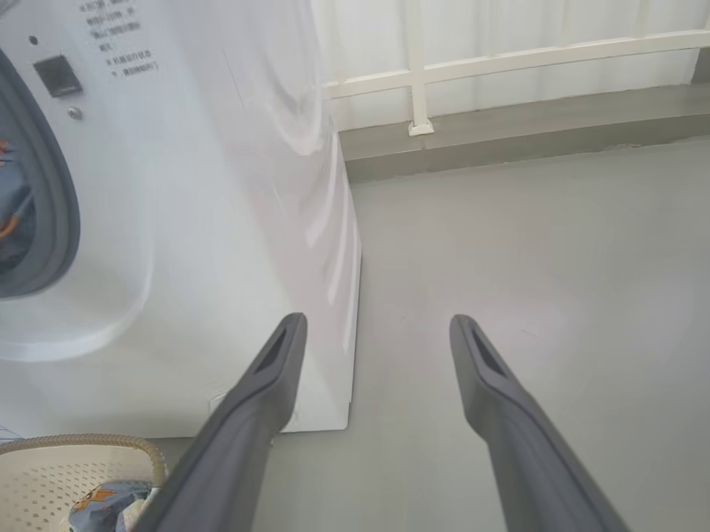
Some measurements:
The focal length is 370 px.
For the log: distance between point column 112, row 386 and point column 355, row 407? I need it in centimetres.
The distance is about 28.9cm.

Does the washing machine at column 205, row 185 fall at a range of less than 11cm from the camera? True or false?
False.

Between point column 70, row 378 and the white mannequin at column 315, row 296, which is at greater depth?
I can't answer that: there isn't a white mannequin in the photo.

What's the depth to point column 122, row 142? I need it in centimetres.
Somewhere near 22.9cm.

